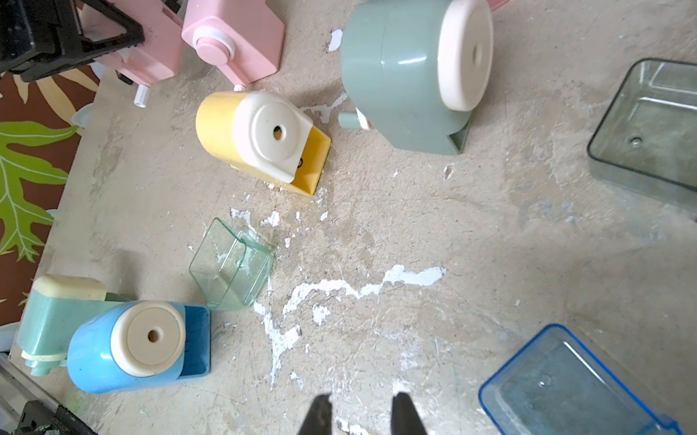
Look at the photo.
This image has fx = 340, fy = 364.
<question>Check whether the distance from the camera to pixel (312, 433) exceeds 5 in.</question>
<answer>No</answer>
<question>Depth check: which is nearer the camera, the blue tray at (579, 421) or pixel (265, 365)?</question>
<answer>blue tray at (579, 421)</answer>
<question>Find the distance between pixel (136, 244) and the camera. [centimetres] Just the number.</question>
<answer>41.8</answer>
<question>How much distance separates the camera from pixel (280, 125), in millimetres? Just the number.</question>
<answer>222</answer>
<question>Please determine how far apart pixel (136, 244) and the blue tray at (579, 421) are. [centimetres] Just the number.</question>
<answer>45.1</answer>
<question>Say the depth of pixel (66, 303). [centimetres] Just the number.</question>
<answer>32.9</answer>
